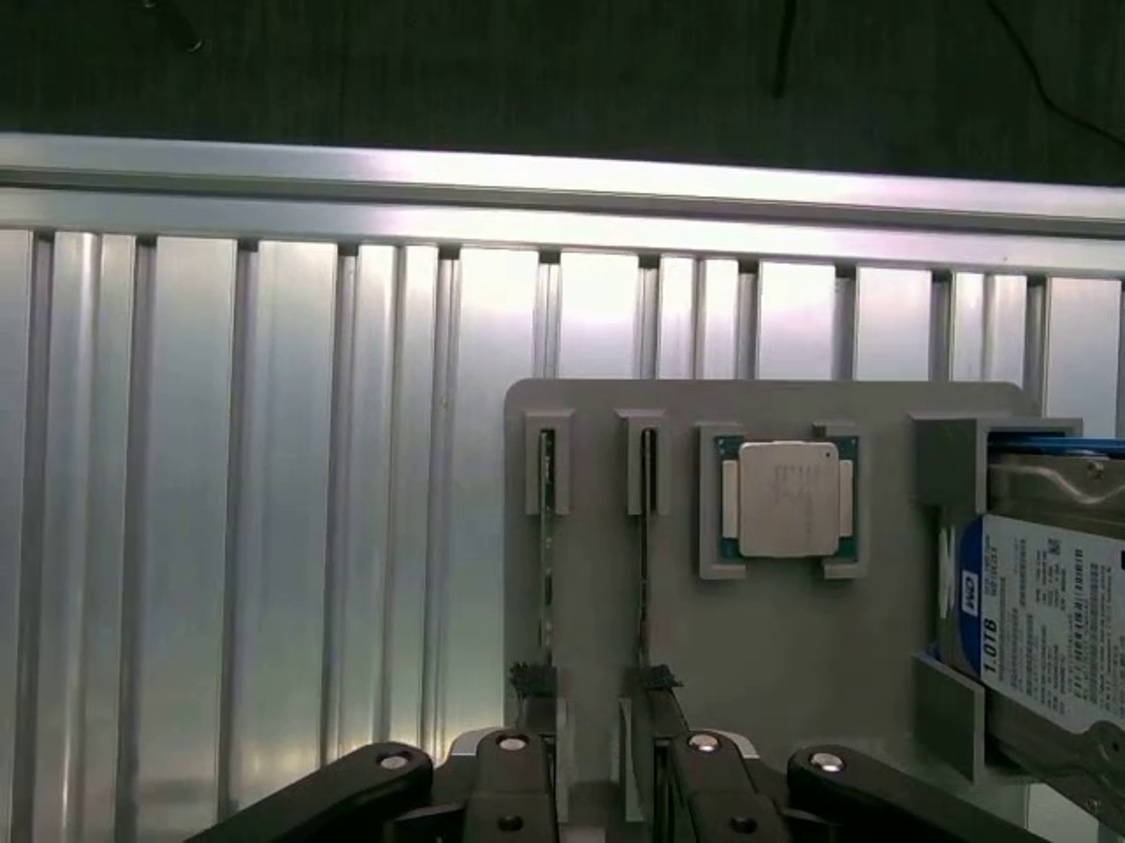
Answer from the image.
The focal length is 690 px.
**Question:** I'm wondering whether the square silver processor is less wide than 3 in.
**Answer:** yes

